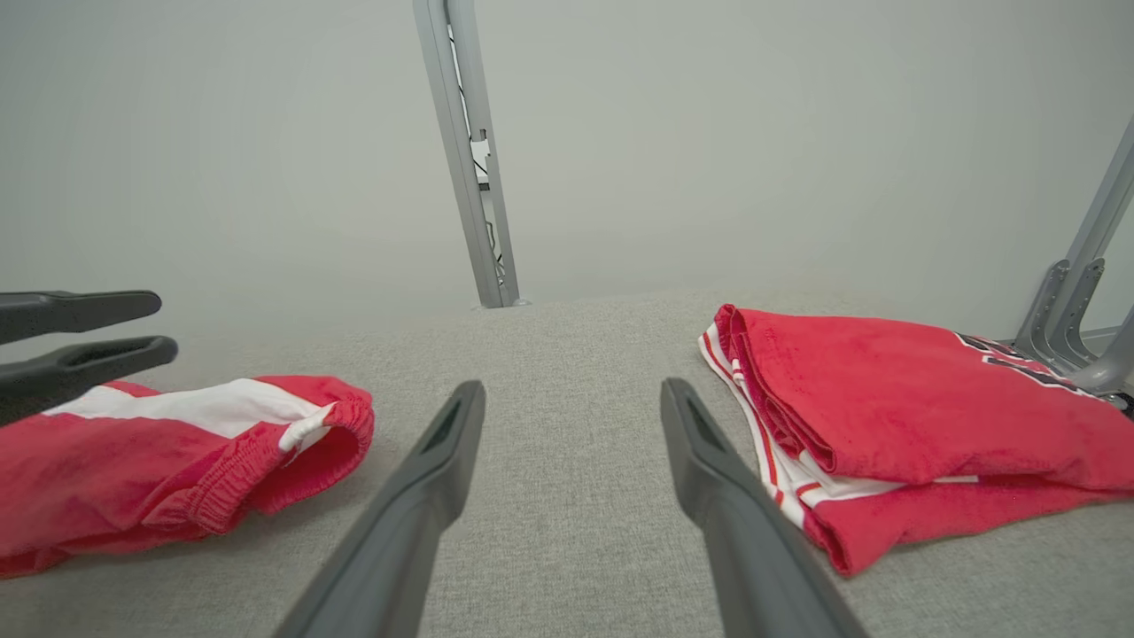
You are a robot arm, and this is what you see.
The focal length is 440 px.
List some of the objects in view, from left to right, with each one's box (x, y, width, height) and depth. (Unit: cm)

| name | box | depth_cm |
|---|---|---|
| folded red shirt | [0, 377, 374, 201] | 19.7 |
| folded red shirt | [699, 305, 435, 270] | 20.0 |

